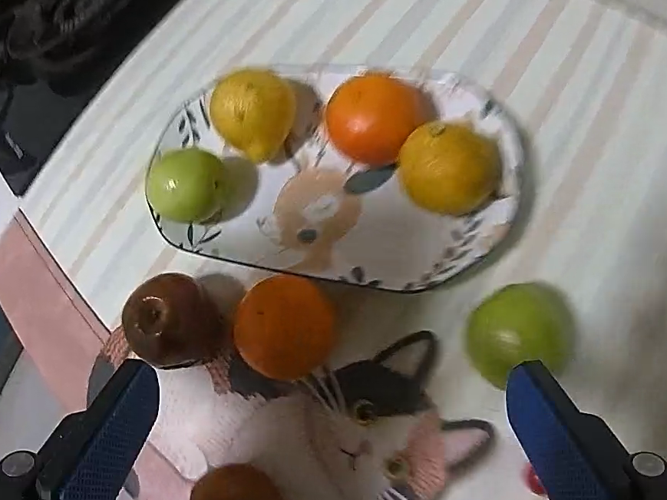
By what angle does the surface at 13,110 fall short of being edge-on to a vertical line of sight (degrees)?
90 deg
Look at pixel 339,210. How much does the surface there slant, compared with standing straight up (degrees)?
88 deg
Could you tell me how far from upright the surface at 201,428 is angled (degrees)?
90 deg
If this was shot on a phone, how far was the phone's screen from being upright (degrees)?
65 deg
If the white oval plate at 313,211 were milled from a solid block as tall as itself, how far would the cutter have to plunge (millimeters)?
21 mm
